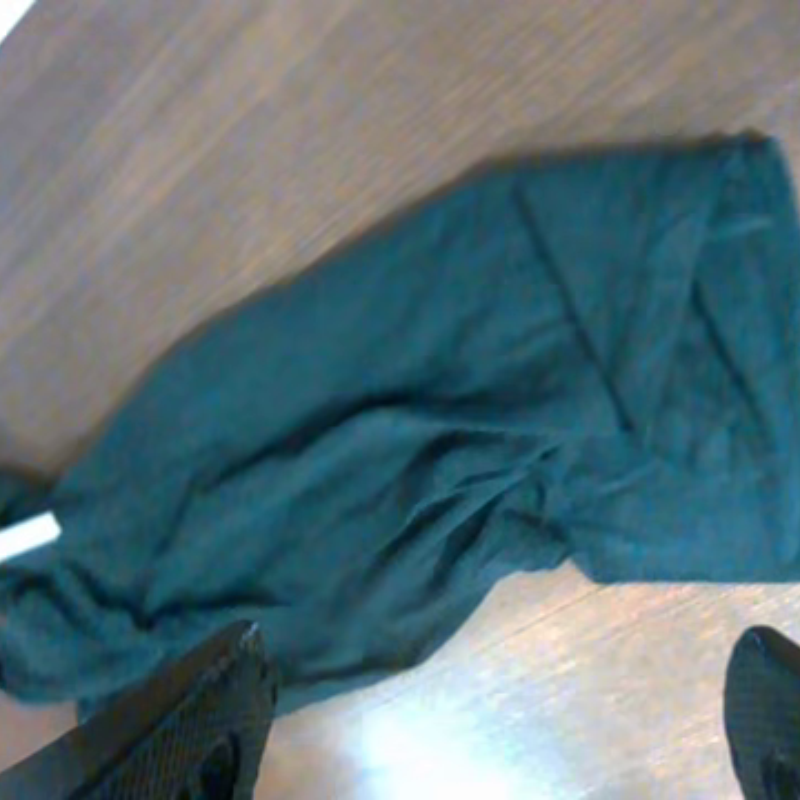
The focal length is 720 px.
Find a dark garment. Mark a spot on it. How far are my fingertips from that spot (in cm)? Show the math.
Where the fingertips would meet: at (496, 662), depth: about 9.5 cm
Dark garment: at (527, 392), depth: about 39.3 cm
Forward = object depth - fingertip depth = 39.3 - 9.5 = 29.8 cm
Right of the fingertips: about 1.6 cm
Down from the fingertips: about -3.8 cm
Total distance = sqrt(forward^2 + right^2 + down^2) = sqrt(29.8^2 + 1.6^2 + (-3.8)^2) = 30.1 cm
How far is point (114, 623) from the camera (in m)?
0.477
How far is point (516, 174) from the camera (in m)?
0.384
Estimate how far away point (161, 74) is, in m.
0.436
